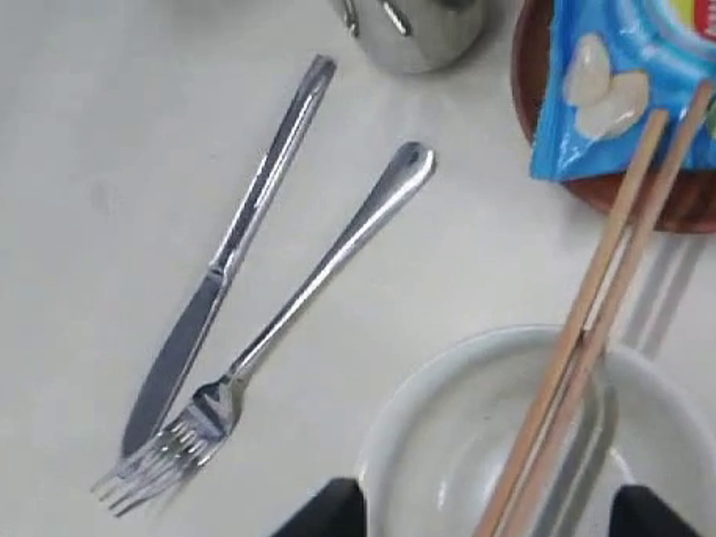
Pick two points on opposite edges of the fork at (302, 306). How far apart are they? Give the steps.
Real span ≈ 21.5 cm
Opposite edges: (115, 514), (435, 159)
Apparent span = √((435 - 115)² + (514 - 159)²) = 478 px
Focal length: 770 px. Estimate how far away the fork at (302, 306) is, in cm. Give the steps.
Depth = focal length × real span / apparent span = 770 × 21.5 / 478 = 34.6 cm
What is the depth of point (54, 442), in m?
0.37
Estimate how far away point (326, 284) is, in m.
0.35
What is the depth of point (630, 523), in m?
0.10
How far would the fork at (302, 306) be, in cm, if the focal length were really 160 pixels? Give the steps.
Depth = focal length × real span / apparent span = 160 × 21.5 / 478 = 7.2 cm
